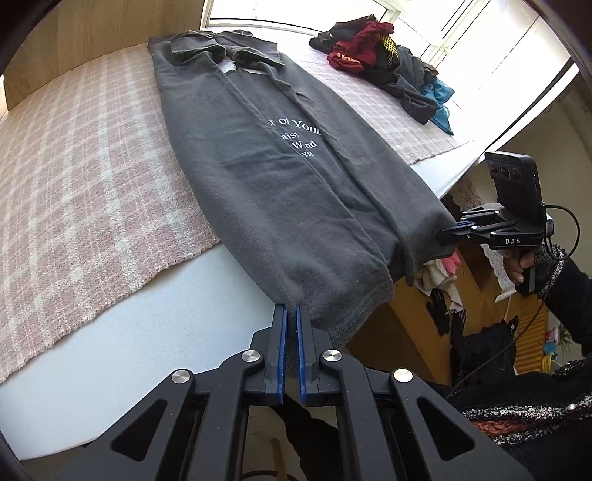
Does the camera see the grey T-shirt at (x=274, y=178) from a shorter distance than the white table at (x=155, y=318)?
no
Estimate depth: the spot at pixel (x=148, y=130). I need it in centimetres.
It's about 17.5 centimetres away.
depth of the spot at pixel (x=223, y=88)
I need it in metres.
Its depth is about 0.224 metres.
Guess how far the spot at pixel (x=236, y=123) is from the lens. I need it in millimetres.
Depth: 199 millimetres.
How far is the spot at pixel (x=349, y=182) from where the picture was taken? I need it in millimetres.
215 millimetres or so.
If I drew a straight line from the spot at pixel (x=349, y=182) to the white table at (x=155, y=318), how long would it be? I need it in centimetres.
Approximately 20.4 centimetres.
